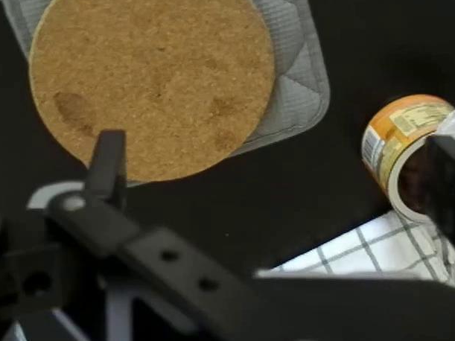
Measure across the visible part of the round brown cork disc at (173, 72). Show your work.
Physical size ≈ 18.0 cm
Edges: (37, 25), (266, 105)
Size in pixels = sqrt((266 - 37)^2 + (105 - 25)^2) = 243 px
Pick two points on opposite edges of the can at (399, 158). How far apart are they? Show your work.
Physical size ≈ 8.9 cm
Edges: (390, 202), (414, 94)
Size in pixels = sqrt((414 - 390)^2 + (202 - 94)^2) = 111 px
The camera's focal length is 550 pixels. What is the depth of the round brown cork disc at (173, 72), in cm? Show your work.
Distance from the camera = focal length * physical size / size in pixels = 550 * 18.0 / 243 = 40.7 cm
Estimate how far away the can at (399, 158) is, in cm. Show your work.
Distance from the camera = focal length * physical size / size in pixels = 550 * 8.9 / 111 = 44.1 cm
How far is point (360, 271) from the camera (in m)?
0.482
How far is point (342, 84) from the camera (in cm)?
43.2
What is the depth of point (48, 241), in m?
0.112
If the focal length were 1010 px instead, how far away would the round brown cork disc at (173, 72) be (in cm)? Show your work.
Distance from the camera = focal length * physical size / size in pixels = 1010 * 18.0 / 243 = 74.8 cm
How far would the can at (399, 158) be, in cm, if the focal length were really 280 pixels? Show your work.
Distance from the camera = focal length * physical size / size in pixels = 280 * 8.9 / 111 = 22.5 cm
